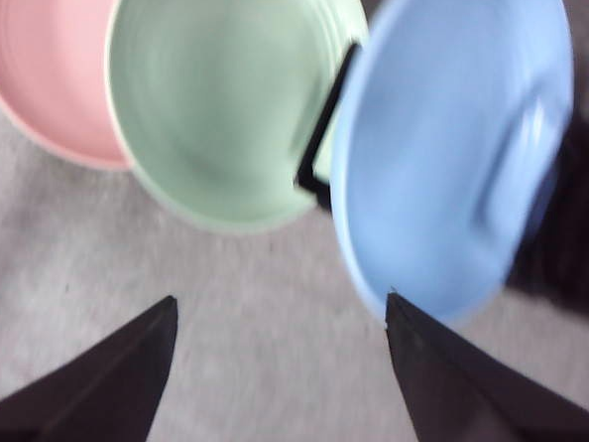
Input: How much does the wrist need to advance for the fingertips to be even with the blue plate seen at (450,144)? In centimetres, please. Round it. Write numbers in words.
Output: fifteen centimetres
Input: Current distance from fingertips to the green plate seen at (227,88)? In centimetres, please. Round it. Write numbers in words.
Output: twenty-two centimetres
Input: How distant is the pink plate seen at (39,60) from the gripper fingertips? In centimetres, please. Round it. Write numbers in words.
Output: thirty-two centimetres
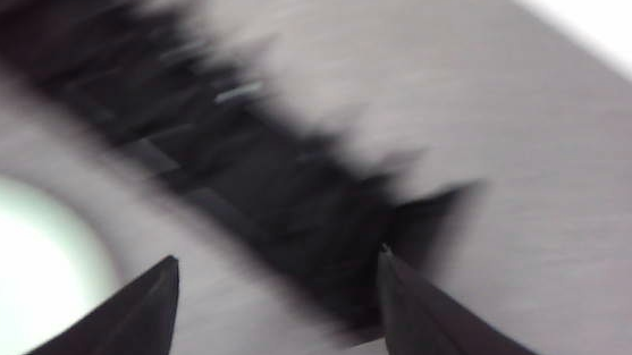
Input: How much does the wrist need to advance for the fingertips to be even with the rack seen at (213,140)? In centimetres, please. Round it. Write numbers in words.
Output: twenty-six centimetres
